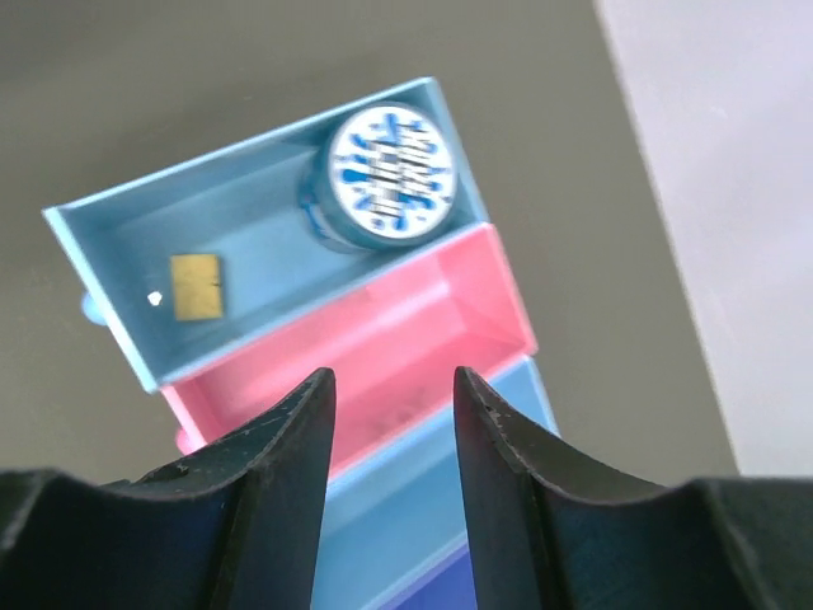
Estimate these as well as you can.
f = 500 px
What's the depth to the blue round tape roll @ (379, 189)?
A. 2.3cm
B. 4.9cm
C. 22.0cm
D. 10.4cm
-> C
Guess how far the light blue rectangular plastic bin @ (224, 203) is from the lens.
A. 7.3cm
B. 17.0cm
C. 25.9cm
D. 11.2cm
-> C
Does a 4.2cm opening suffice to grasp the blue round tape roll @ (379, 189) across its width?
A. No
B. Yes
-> A
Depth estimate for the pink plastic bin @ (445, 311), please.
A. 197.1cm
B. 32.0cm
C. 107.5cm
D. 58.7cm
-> B
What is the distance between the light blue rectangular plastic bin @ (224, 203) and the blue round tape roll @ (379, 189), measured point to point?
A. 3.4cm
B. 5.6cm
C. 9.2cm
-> C
